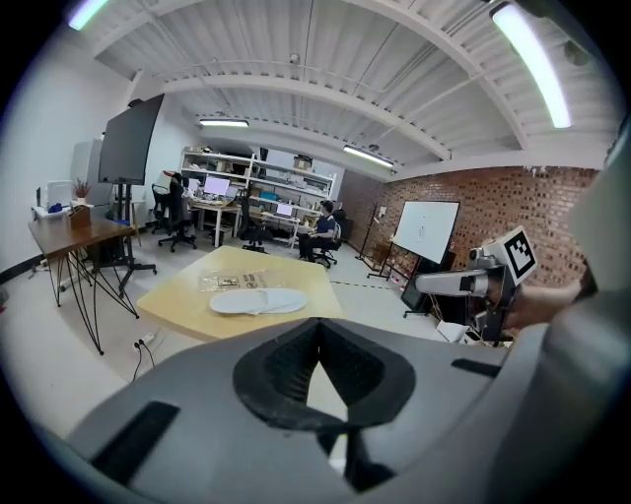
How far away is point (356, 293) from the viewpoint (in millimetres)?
2255

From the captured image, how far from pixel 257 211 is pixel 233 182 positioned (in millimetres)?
1007

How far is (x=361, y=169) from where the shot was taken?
3818 mm

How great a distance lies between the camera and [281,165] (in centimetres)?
312.1

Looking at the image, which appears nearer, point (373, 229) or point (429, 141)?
point (429, 141)

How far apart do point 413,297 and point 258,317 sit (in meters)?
2.521

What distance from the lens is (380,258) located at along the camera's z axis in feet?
11.618

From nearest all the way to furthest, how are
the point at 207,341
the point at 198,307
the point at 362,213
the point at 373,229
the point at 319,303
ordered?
1. the point at 207,341
2. the point at 198,307
3. the point at 319,303
4. the point at 373,229
5. the point at 362,213

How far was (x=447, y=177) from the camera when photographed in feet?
7.007

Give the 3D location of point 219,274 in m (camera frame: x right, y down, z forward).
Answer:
(-0.379, 0.104, 0.514)

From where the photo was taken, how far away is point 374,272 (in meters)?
3.443

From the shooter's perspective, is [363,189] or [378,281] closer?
[378,281]

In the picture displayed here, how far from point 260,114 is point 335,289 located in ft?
13.257

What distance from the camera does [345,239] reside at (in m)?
6.163

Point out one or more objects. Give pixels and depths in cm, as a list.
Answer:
- slippers (258, 301): 42.7 cm

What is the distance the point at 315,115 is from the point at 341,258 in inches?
134.67

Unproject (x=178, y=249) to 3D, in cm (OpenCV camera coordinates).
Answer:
(-228.2, 3.5, 194.3)

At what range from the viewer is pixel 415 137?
1.913 metres
